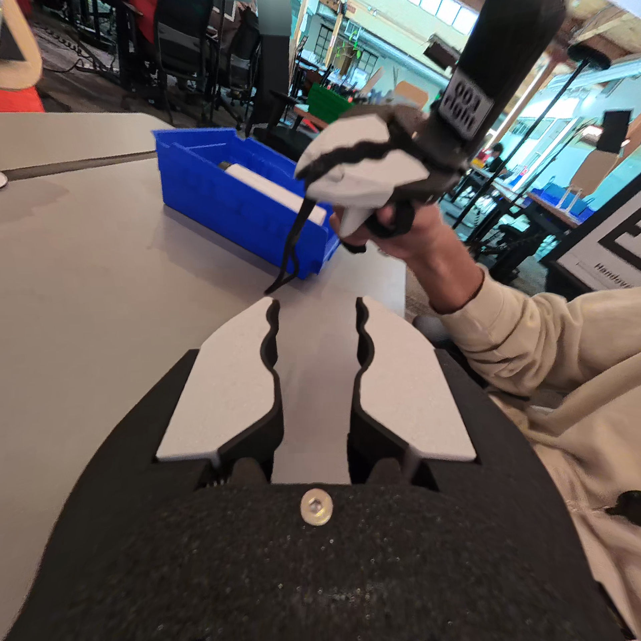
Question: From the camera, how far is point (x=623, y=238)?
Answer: 21.1 inches

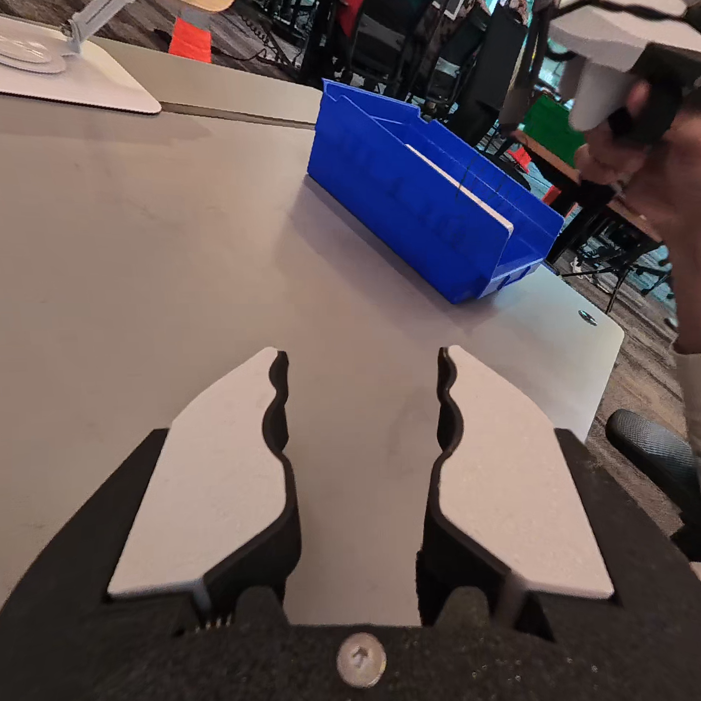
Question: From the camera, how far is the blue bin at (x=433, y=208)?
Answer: 17.1 inches

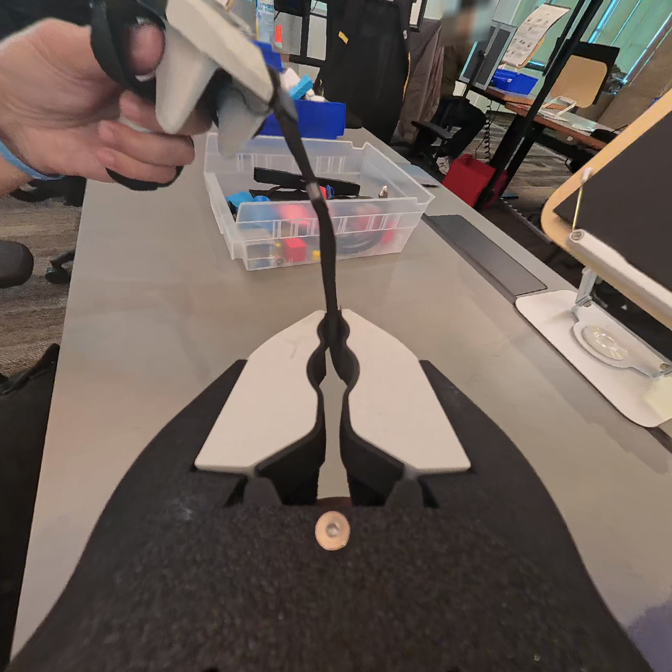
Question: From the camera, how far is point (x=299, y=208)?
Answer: 13.4 inches

